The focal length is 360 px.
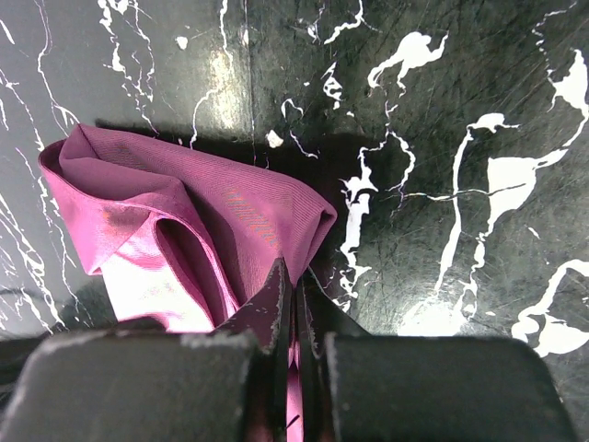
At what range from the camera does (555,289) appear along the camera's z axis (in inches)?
4.66

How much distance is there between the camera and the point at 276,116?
0.428 ft

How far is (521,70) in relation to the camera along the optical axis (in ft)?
0.309

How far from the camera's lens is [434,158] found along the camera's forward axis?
11.4cm

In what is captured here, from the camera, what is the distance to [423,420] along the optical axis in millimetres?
29

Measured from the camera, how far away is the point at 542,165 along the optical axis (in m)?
0.103

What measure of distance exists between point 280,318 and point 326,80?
7.6 cm

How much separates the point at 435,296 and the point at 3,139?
252 mm

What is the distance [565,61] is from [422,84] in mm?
34

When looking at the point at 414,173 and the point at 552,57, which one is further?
the point at 414,173

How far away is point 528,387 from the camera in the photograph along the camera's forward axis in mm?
31

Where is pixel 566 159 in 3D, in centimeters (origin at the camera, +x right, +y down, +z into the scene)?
(7.5, -1.8, 9.9)

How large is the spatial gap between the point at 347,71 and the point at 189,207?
7.9cm

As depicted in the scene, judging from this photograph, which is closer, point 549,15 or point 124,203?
point 549,15

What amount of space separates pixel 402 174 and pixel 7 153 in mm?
234

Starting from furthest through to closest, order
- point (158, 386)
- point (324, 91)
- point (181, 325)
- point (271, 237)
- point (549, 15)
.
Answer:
point (181, 325) > point (271, 237) > point (324, 91) > point (549, 15) > point (158, 386)

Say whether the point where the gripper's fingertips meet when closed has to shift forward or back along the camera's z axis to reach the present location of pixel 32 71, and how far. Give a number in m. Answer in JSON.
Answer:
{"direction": "forward", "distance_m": 0.023}

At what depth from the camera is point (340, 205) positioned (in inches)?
5.41

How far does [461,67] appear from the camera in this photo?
99 millimetres

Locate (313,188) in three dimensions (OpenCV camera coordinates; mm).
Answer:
(6, -14, 138)

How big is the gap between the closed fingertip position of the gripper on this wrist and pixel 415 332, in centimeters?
5.8

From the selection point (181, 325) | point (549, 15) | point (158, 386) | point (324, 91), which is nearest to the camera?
point (158, 386)

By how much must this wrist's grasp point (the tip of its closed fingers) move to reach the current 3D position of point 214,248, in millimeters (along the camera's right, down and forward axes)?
(-34, -9, 7)

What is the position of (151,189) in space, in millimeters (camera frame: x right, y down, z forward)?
(-59, -14, 145)

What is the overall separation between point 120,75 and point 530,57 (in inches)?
5.89

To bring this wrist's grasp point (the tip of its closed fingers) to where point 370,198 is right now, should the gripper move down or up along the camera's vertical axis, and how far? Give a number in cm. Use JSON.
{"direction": "up", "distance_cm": 2.9}

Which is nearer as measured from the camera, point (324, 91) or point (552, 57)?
point (552, 57)
